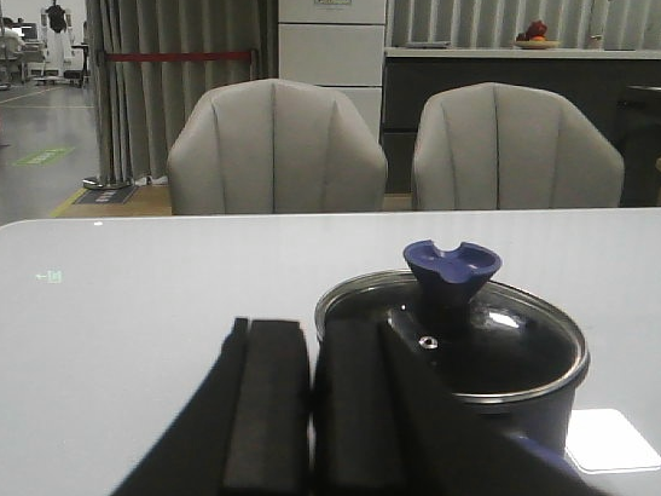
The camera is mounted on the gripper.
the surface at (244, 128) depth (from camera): 131 cm.
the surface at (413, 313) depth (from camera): 38 cm.
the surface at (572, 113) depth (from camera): 134 cm.
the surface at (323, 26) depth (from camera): 287 cm.
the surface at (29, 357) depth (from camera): 51 cm.
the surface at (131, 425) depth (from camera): 43 cm.
